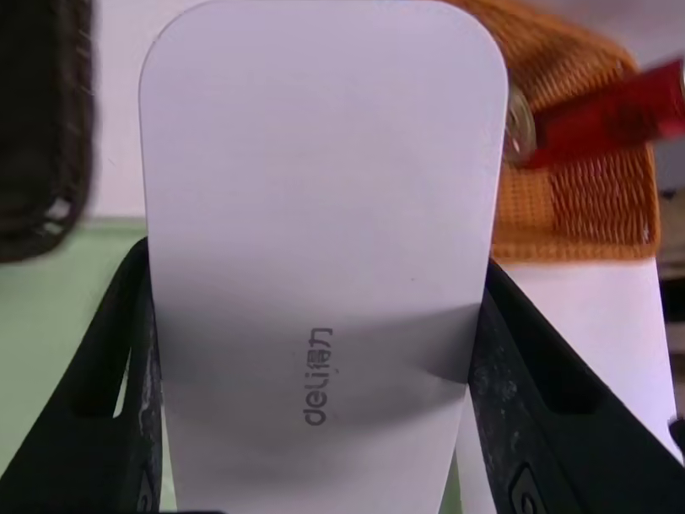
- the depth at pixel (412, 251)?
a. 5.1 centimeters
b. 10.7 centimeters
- b
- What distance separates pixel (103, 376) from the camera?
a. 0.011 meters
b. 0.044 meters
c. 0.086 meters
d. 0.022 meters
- c
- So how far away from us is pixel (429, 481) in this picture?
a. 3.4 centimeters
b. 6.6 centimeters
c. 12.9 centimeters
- c
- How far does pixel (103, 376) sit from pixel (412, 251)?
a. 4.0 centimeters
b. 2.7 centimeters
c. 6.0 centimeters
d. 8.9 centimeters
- c
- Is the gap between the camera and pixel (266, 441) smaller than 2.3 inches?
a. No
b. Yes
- a
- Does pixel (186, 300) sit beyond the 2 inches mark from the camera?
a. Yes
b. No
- a
